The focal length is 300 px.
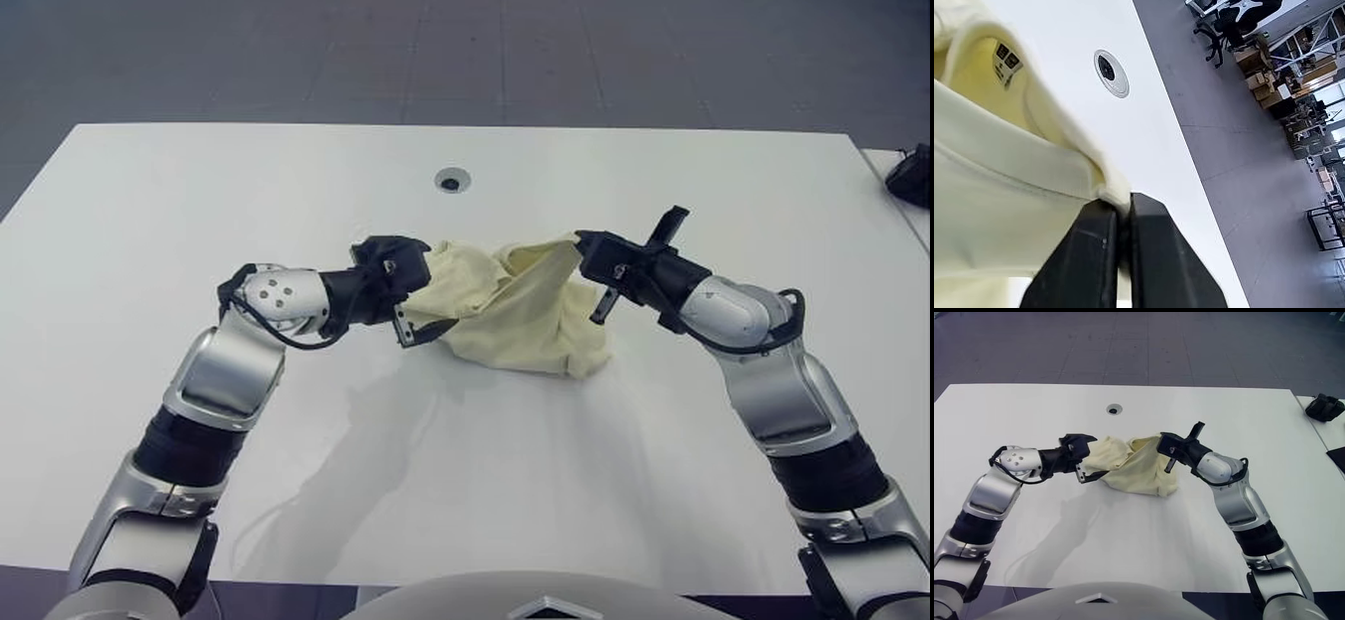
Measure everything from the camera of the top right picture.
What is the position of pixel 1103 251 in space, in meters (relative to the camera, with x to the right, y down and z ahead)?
(-0.008, 0.022, 0.066)

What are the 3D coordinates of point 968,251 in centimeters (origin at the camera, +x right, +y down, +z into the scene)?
(-6.5, 3.7, 10.9)

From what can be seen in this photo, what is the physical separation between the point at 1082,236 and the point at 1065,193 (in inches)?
1.14

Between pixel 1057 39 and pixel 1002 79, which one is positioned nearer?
pixel 1002 79

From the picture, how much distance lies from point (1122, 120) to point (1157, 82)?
134mm

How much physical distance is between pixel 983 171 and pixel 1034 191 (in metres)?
0.019

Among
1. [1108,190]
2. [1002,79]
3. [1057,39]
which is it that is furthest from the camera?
[1057,39]

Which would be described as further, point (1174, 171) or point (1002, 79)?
point (1174, 171)

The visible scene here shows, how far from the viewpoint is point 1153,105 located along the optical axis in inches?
16.14

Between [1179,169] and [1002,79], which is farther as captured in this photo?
[1179,169]

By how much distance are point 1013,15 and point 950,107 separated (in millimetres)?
207

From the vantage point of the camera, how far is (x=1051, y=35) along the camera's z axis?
302 millimetres

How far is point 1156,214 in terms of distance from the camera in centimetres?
7.6

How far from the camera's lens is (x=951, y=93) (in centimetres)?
10.0

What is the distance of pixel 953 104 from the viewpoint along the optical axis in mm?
100

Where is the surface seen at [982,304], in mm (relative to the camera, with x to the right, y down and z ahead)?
(-88, 84, 159)

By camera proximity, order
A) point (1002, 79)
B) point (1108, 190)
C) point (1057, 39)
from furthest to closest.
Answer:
point (1057, 39), point (1002, 79), point (1108, 190)

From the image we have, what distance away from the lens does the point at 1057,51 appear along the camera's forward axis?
30.0 cm

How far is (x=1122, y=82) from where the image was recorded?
37.2cm

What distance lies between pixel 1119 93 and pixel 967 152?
266 mm

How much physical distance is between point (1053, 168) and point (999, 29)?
63 millimetres

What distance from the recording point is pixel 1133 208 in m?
0.079

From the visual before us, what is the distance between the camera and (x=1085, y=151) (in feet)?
0.296
